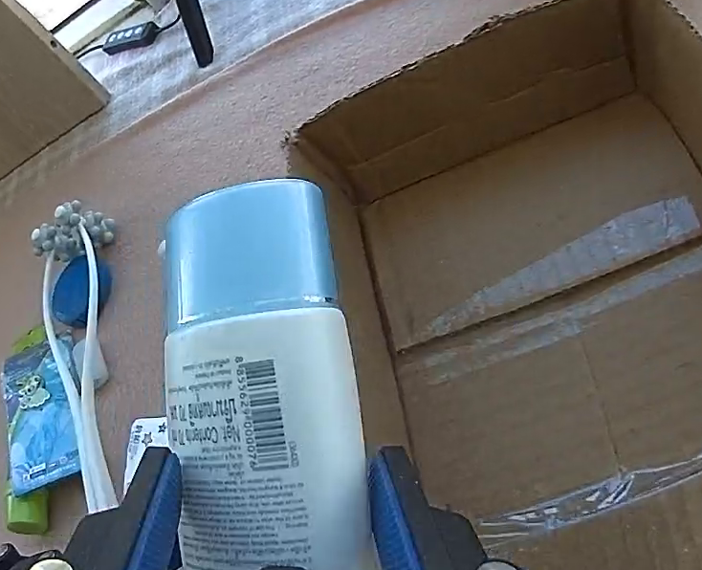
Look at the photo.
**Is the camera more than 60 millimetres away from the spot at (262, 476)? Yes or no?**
Yes.

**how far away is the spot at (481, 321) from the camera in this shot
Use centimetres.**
23.9 centimetres from the camera.

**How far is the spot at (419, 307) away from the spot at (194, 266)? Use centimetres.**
roughly 14.6 centimetres

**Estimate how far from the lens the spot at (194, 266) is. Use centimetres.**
That's 12.3 centimetres.

